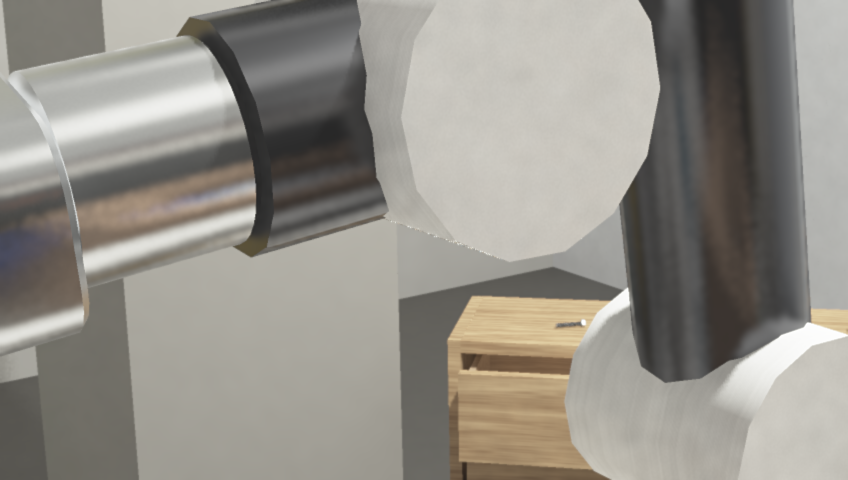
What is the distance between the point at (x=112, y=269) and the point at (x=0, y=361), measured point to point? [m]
approximately 3.55 m
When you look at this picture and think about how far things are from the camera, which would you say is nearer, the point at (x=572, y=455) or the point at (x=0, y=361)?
the point at (x=572, y=455)
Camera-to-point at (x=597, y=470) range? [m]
approximately 0.56 m
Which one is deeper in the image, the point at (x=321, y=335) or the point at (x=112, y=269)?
the point at (x=321, y=335)
